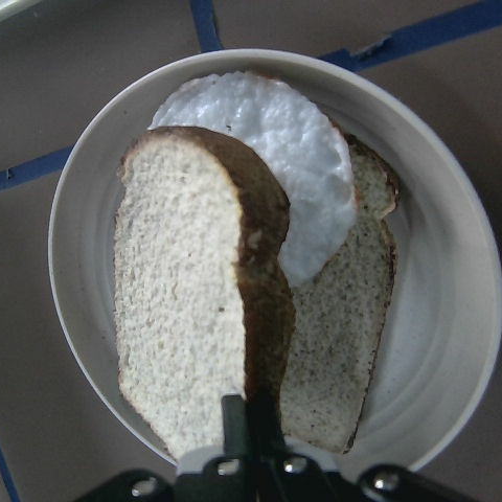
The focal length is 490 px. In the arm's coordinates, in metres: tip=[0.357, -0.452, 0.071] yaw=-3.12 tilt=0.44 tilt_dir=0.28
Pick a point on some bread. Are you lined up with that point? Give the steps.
Bread: pixel (203, 302)
Going straight down, the gripper lands at: (293, 356)
Gap right in the picture: about -0.015 m
Gap up in the picture: about 0.040 m
Picture right, in the arm's axes = (cos(yaw), sin(yaw)) = (cos(-3.12), sin(-3.12)) = (-1.000, -0.022)
Picture up, in the arm's axes = (-sin(yaw), cos(yaw)) = (0.022, -1.000)
Move = gap right * picture right + gap up * picture up = -0.015 * (-1.000, -0.022) + 0.040 * (0.022, -1.000) = (0.016, -0.040) m
New position = tip + move = (0.357, -0.452) + (0.016, -0.040) = (0.373, -0.492) m
Length of the move = sqrt(0.016^2 + (-0.040)^2) = 0.043 m
Lined up (within 0.02 m)? 0.043 >= 0.02, so no
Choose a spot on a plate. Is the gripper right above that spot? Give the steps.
Plate: pixel (440, 342)
Going straight down, the gripper lands at: (293, 356)
Gap right in the picture: about 0.057 m
Gap up in the picture: about 0.013 m
Picture right, in the arm's axes = (cos(yaw), sin(yaw)) = (cos(-3.12), sin(-3.12)) = (-1.000, -0.022)
Picture up, in the arm's axes = (-sin(yaw), cos(yaw)) = (0.022, -1.000)
Move = gap right * picture right + gap up * picture up = 0.057 * (-1.000, -0.022) + 0.013 * (0.022, -1.000) = (-0.057, -0.014) m
New position = tip + move = (0.357, -0.452) + (-0.057, -0.014) = (0.300, -0.466) m
Length of the move = sqrt((-0.057)^2 + (-0.014)^2) = 0.059 m
Lined up (within 0.02 m)? 0.059 >= 0.02, so no
